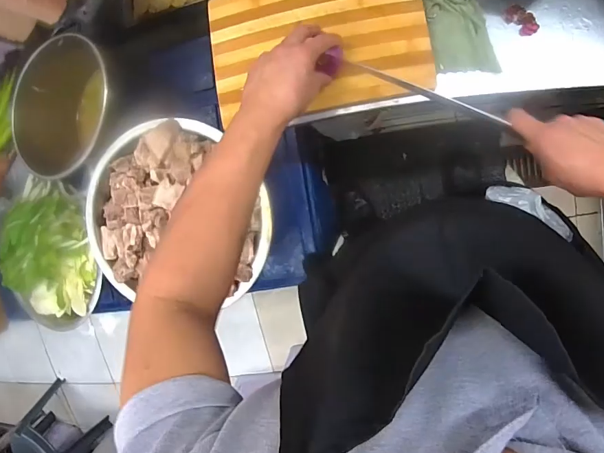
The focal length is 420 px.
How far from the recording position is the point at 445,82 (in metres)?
0.525

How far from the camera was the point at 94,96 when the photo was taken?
0.852 m

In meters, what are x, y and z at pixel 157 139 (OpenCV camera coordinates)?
(-0.250, -0.145, 0.678)

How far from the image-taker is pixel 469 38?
1.684 feet

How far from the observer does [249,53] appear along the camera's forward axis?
22.02 inches

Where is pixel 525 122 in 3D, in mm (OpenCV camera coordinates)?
(223, -110, 378)

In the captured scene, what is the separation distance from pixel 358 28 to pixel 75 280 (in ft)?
2.651

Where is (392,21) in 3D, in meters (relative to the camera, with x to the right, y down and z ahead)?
(0.108, -0.276, 0.509)

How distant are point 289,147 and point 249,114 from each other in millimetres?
446

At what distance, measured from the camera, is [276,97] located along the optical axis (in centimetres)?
42.9

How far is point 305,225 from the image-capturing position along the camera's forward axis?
2.858 ft

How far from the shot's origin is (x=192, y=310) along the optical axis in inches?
12.54

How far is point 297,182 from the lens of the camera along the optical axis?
0.872 m

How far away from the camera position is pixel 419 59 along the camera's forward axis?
1.680 ft
